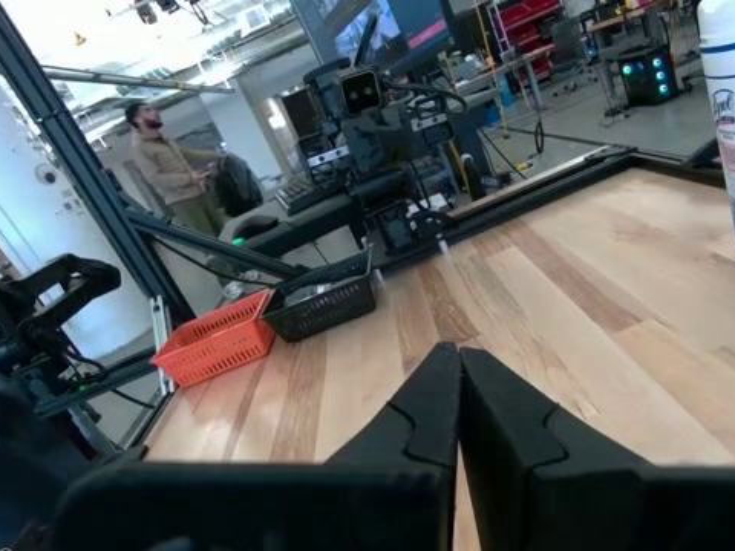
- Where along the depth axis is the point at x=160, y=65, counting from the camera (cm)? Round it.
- 445 cm.
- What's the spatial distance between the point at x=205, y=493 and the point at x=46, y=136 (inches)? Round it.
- 31 in.
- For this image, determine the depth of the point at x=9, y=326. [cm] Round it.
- 76 cm.
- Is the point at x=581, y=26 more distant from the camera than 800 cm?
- No.
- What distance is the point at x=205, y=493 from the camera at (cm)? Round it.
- 4 cm.
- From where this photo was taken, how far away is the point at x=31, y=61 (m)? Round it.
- 0.67 m.
